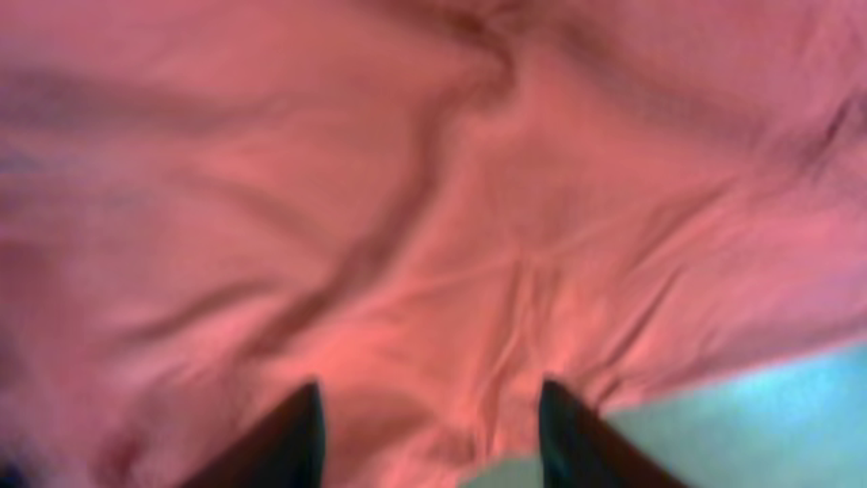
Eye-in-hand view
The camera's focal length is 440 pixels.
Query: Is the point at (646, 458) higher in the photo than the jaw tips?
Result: No.
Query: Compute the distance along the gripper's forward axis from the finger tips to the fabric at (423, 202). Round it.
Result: 14 cm along the approach axis.
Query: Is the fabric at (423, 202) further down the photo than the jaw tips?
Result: No.
